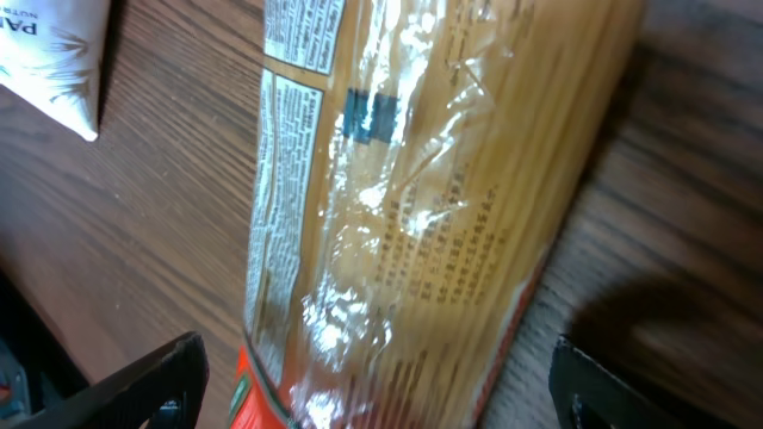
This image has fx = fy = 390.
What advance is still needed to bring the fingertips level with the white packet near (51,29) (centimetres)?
Something like 9.5 centimetres.
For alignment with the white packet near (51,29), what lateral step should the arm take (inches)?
I'd say 5.1 inches to the left.
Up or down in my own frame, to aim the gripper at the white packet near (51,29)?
The gripper should go up.
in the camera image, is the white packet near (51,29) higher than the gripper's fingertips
Yes.
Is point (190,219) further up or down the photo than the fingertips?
Point (190,219) is further up in the photo.
